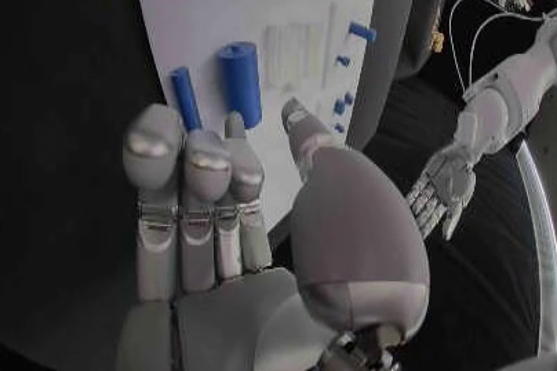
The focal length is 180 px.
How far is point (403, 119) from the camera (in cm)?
155.2
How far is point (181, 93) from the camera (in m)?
0.125
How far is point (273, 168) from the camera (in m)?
0.290
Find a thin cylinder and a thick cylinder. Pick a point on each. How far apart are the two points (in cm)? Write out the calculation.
Thin cylinder: pixel (185, 97), depth ≈ 12.8 cm
Thick cylinder: pixel (237, 82), depth ≈ 14.1 cm
Difference in the image plane ≈ 4.0 cm
Depth difference = 14.1 − 12.8 = 1.3 cm
Distance = √(difference in the image plane² + depth difference²) = √(4.0² + 1.3²) = 4.2 cm
